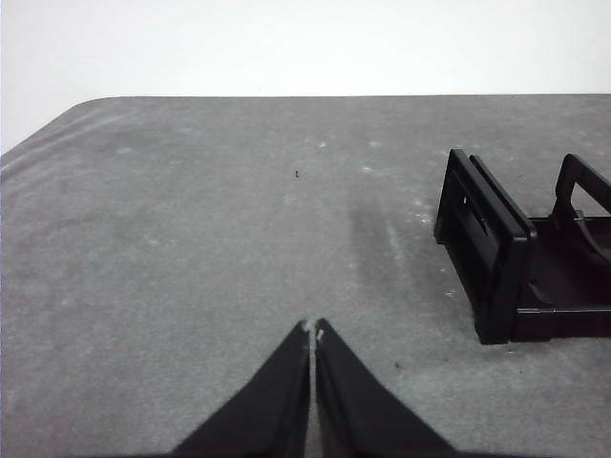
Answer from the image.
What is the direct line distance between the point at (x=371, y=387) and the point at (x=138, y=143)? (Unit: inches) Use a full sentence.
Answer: Taking depth into account, the point at (x=371, y=387) and the point at (x=138, y=143) are 21.2 in apart.
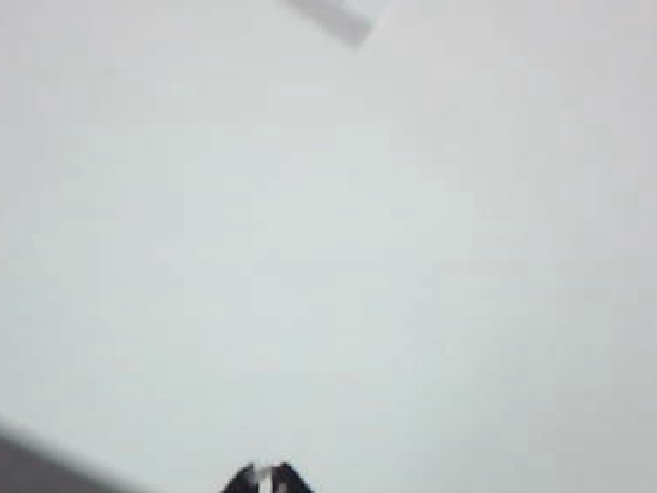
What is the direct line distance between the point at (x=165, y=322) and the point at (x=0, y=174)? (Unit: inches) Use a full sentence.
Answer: Taking depth into account, the point at (x=165, y=322) and the point at (x=0, y=174) are 7.9 in apart.
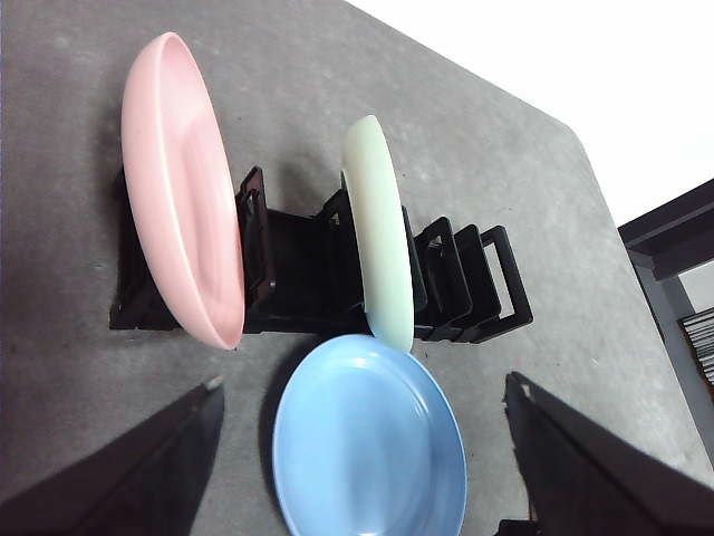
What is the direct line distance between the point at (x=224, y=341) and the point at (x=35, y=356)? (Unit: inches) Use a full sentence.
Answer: Taking depth into account, the point at (x=224, y=341) and the point at (x=35, y=356) are 5.0 in apart.
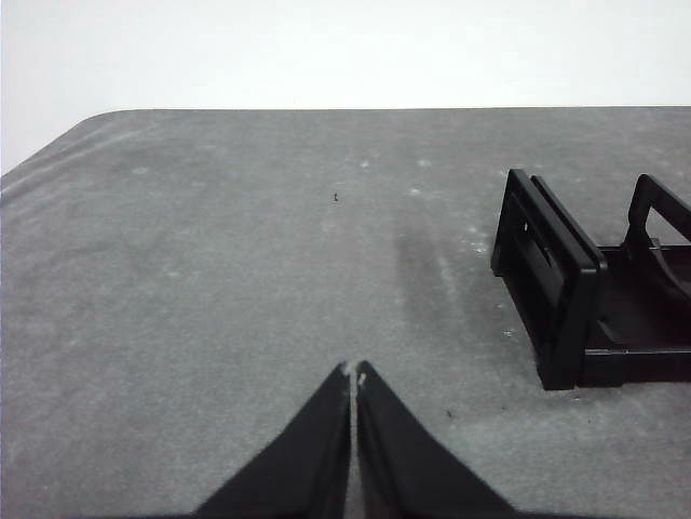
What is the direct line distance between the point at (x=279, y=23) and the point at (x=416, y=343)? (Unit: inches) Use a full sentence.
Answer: Taking depth into account, the point at (x=279, y=23) and the point at (x=416, y=343) are 20.5 in apart.
